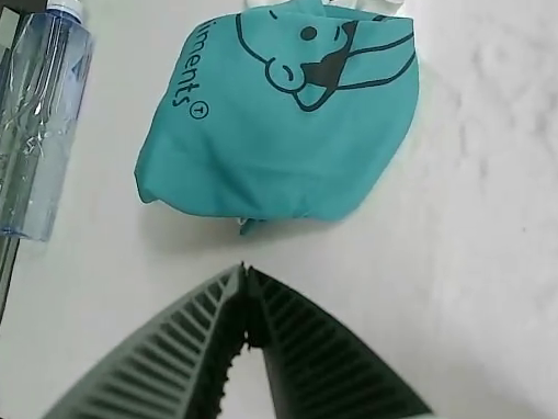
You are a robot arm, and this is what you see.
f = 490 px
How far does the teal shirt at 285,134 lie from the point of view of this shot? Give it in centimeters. About 29.3 centimeters.
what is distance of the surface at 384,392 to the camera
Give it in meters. About 0.087 meters.
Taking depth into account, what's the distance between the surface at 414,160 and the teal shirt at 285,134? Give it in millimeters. About 77 millimeters.
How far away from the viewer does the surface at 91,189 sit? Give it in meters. About 0.445 meters.
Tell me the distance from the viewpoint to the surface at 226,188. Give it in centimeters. About 30.3 centimeters.
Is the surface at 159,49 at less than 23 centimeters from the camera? No.
